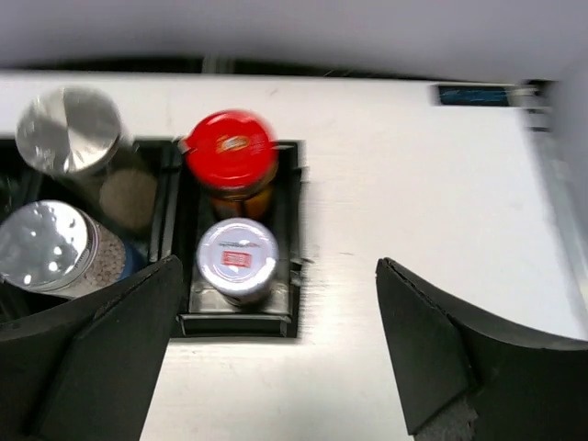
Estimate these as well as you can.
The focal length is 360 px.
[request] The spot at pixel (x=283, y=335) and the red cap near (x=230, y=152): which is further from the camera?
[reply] the spot at pixel (x=283, y=335)
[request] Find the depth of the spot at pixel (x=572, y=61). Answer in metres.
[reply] 0.449 metres
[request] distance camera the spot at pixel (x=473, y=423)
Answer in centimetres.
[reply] 7.2 centimetres
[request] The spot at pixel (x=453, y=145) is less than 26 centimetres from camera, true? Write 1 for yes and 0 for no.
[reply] 0
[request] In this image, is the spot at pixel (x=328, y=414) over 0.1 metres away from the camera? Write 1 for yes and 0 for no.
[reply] 1
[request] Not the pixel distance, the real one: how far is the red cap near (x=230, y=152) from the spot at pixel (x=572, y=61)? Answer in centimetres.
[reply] 46.8 centimetres
